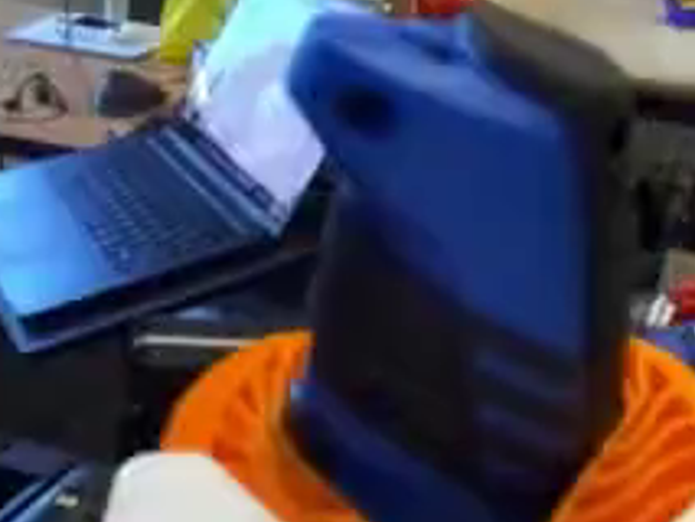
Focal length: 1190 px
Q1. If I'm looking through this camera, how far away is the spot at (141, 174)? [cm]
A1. 123.6

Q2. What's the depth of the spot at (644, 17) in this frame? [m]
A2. 2.499

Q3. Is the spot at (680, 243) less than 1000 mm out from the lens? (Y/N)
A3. N

